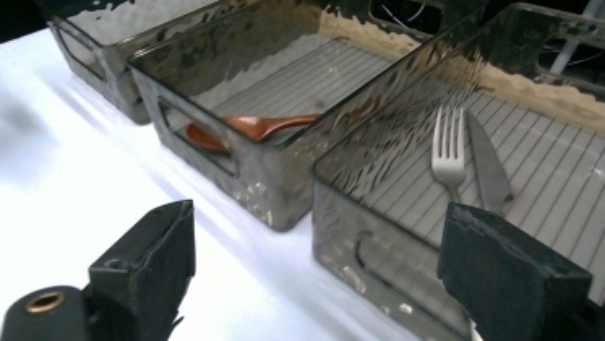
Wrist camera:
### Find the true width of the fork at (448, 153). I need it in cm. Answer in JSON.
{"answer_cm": 2.4}

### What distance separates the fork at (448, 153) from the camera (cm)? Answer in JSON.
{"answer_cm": 27.3}

